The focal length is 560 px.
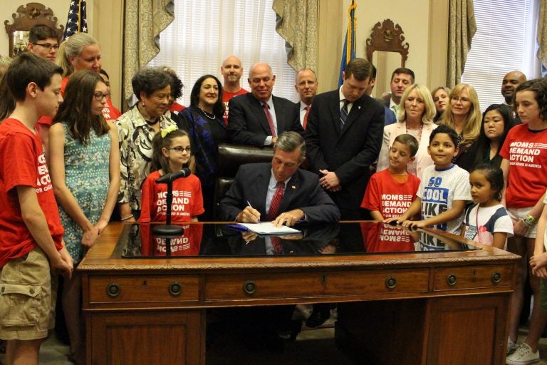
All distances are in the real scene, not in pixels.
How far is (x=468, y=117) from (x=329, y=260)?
2.26m

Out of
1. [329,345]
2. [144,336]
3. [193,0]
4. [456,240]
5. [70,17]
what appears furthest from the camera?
[193,0]

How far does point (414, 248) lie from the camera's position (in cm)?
253

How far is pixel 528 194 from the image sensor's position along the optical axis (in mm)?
3334

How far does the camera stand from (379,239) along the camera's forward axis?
2.72 meters

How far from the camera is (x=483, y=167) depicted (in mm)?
3207

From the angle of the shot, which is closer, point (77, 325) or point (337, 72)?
point (77, 325)

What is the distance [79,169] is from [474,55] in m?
5.98

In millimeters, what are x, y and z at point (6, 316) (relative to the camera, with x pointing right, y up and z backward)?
(-1019, -509, -2141)

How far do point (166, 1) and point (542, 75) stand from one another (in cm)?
495

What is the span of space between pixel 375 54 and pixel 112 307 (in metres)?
5.11

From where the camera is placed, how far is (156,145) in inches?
128

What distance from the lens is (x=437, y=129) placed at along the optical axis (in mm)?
3533

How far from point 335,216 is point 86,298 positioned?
159 cm

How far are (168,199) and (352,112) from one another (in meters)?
1.80

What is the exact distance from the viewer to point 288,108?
409 cm

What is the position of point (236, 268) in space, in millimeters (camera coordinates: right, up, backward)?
(-142, -327, -2141)

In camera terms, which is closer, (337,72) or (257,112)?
(257,112)

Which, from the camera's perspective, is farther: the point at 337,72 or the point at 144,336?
the point at 337,72

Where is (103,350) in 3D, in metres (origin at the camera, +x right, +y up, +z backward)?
(-0.64, -0.63, -2.10)

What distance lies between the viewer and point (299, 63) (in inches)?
243

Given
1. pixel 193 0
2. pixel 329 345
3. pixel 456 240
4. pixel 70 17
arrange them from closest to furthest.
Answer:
pixel 456 240
pixel 329 345
pixel 70 17
pixel 193 0

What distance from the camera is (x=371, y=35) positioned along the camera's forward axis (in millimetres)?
6410
